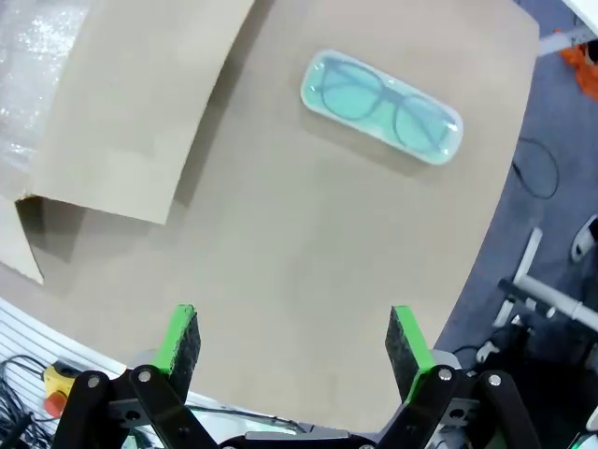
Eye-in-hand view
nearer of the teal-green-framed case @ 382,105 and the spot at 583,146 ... the teal-green-framed case @ 382,105
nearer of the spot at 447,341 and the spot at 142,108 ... the spot at 142,108
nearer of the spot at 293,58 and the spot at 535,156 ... the spot at 293,58
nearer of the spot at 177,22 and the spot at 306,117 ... the spot at 177,22
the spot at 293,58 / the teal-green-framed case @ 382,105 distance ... 9.7 centimetres
